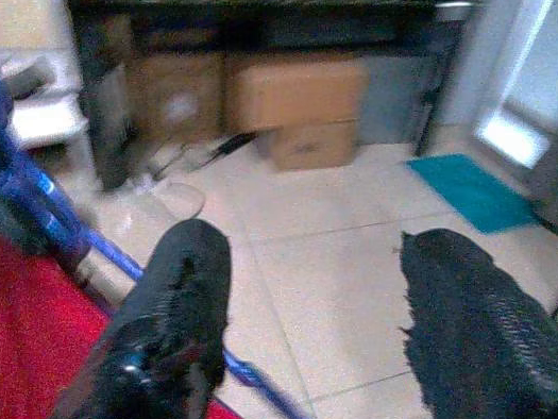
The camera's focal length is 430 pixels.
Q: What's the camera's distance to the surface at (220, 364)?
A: Approximately 2.9 in.
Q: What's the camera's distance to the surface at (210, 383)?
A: Approximately 2.8 in.
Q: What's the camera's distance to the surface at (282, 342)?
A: Approximately 41.3 in.
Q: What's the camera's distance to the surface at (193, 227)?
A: Approximately 3.7 in.
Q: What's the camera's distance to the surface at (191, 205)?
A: Approximately 55.5 in.
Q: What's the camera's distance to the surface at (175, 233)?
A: Approximately 3.6 in.
